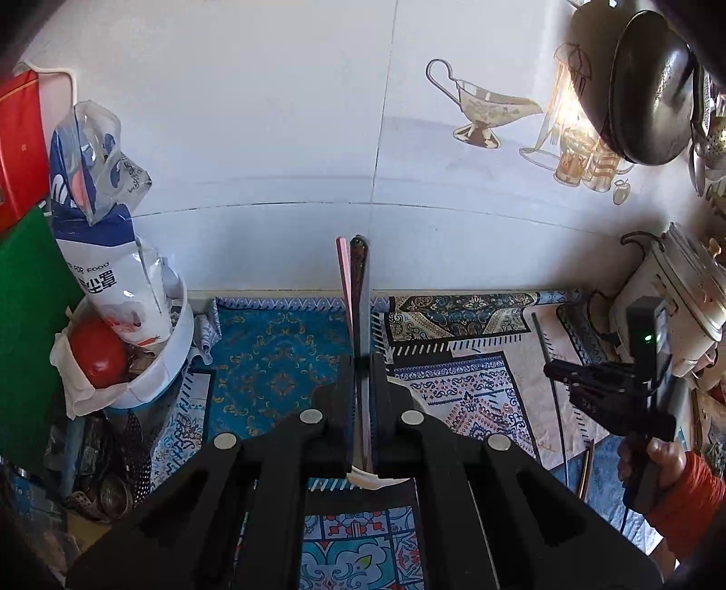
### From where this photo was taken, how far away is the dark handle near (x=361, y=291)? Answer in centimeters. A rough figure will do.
approx. 12 cm

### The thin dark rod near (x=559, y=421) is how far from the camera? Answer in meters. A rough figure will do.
approx. 0.29 m

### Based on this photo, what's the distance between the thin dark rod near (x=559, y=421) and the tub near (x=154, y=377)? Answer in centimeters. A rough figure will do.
approx. 50 cm

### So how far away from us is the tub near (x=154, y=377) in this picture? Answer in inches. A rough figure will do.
approx. 8 in

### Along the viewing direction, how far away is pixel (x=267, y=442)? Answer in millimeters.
approx. 67 mm

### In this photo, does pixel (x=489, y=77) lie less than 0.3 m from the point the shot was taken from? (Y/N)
Y

